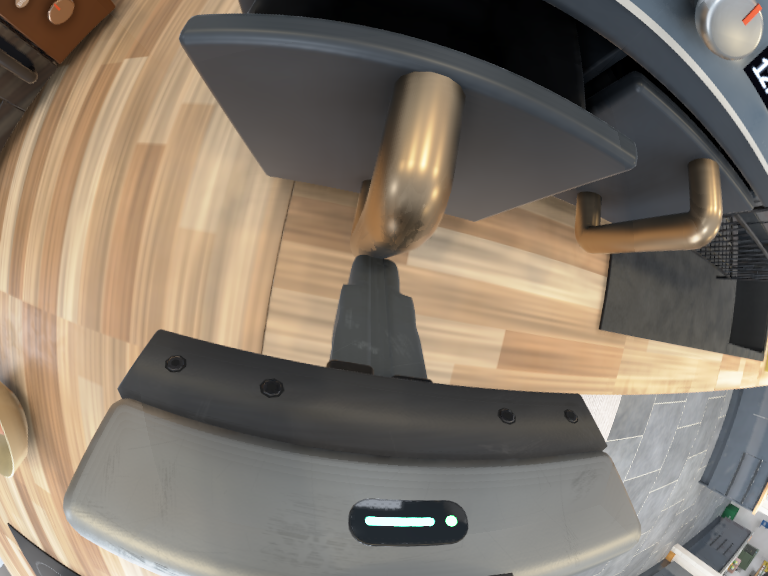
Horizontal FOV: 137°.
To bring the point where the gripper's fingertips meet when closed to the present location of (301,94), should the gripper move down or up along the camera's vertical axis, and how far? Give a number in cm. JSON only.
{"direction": "up", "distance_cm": 6.7}

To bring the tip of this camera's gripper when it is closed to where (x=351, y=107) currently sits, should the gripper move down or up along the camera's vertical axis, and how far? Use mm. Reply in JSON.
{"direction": "up", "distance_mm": 64}

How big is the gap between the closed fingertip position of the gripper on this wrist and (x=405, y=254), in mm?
128

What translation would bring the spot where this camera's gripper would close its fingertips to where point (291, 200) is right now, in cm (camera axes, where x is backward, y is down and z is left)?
(-10.7, -6.9, 7.3)

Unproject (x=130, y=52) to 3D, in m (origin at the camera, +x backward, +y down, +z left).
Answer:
(-0.217, -0.276, 0.297)

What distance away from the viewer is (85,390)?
0.229m

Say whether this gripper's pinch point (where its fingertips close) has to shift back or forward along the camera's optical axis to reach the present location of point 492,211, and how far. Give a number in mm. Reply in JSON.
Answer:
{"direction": "forward", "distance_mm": 59}

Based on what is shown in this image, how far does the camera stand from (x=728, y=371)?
40.1 centimetres

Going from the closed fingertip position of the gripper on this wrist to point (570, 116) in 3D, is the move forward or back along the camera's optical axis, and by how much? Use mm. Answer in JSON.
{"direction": "back", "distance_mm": 66}

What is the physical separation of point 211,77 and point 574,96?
6.53 inches

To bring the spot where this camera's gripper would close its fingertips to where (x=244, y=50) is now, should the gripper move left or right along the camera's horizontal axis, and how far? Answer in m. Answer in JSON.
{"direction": "left", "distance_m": 0.039}

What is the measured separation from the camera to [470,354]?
11.40 inches

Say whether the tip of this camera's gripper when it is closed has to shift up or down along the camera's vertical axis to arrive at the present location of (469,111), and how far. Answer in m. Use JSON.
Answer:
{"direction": "up", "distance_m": 0.055}

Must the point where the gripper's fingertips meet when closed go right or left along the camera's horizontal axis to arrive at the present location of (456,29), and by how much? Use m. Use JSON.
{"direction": "right", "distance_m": 0.078}

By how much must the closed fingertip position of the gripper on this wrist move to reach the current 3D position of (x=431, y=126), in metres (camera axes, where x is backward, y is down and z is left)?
(0.072, -0.038, -0.019)

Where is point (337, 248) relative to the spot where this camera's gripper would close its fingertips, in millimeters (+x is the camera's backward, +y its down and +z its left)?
(-114, -27, 33)

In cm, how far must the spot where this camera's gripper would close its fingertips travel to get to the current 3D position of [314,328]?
13.3

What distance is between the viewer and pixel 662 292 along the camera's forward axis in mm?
329

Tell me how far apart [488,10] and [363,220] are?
336 mm

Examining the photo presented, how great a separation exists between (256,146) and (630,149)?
189 mm
